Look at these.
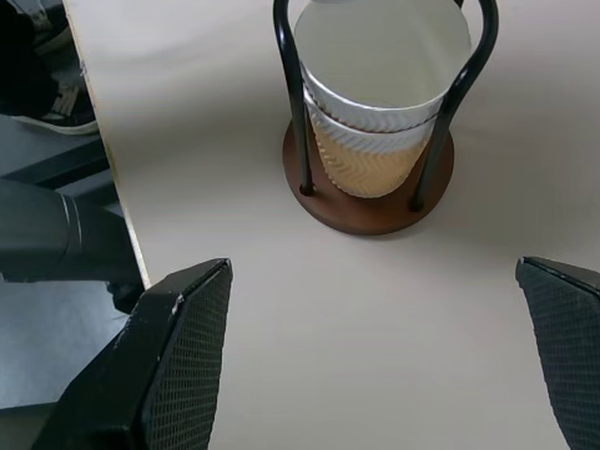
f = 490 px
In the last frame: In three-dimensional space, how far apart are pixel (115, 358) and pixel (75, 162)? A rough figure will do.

Roughly 39 inches.

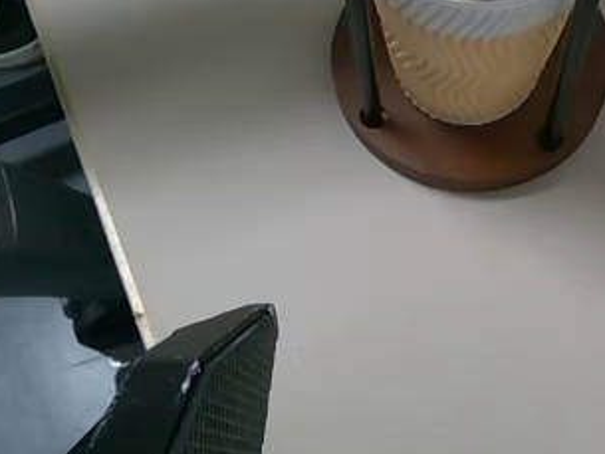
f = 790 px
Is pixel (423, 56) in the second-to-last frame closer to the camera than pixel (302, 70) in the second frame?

Yep.

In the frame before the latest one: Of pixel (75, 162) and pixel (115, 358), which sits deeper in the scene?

Pixel (75, 162).

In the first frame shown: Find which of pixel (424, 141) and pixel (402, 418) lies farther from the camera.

Pixel (402, 418).

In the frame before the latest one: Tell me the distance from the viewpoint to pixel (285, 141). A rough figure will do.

Roughly 13 inches.

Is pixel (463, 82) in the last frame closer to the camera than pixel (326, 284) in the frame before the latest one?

Yep.

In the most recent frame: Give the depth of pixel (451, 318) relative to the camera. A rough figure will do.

Roughly 11 inches.

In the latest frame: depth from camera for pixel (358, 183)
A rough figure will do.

Roughly 12 inches.

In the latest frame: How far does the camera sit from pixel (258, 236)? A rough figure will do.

Roughly 12 inches.

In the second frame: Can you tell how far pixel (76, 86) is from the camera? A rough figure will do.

Roughly 13 inches.

